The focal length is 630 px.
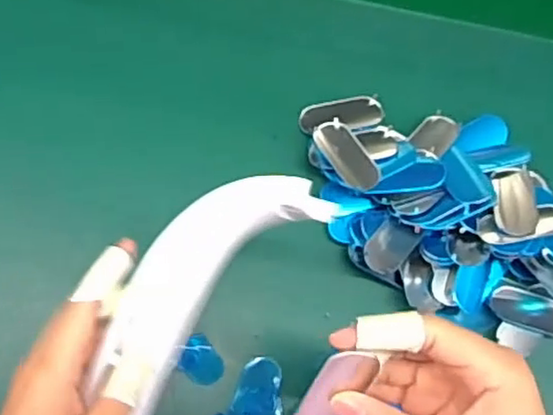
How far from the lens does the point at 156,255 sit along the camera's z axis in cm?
31.9

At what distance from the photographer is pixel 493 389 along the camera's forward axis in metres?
0.275

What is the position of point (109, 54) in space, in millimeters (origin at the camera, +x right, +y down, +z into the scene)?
(-138, -123, 513)

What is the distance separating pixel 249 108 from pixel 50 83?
0.163m

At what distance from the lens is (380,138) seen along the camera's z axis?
44.8cm

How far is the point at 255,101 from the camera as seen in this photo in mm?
531

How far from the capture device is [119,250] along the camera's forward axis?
0.310 meters

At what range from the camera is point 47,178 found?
0.498 m

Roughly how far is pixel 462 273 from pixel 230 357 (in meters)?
0.165

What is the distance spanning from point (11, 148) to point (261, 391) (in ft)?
0.895

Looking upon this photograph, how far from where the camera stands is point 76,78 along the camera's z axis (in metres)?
0.505

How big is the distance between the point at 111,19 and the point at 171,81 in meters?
0.067

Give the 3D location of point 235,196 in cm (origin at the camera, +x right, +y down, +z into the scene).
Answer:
(-2.2, -0.5, 31.9)

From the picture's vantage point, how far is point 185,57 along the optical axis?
0.525m

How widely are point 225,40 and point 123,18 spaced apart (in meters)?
0.084

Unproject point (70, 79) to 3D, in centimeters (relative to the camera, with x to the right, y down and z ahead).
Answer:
(-16.9, -10.3, 50.3)

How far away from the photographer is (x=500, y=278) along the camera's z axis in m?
0.439
